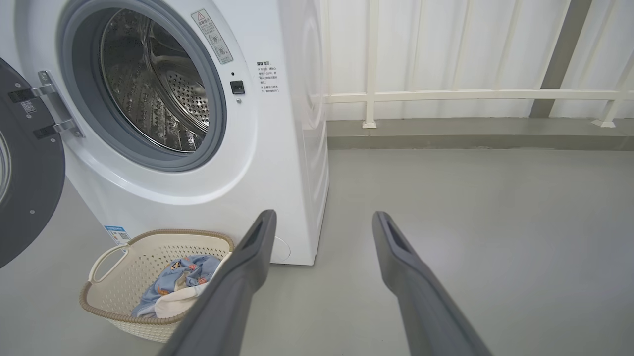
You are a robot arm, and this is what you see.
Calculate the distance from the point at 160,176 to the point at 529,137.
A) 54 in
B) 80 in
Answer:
A) 54 in
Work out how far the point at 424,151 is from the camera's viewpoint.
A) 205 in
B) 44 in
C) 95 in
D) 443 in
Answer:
B) 44 in
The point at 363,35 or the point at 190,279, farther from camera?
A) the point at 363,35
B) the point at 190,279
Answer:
A) the point at 363,35
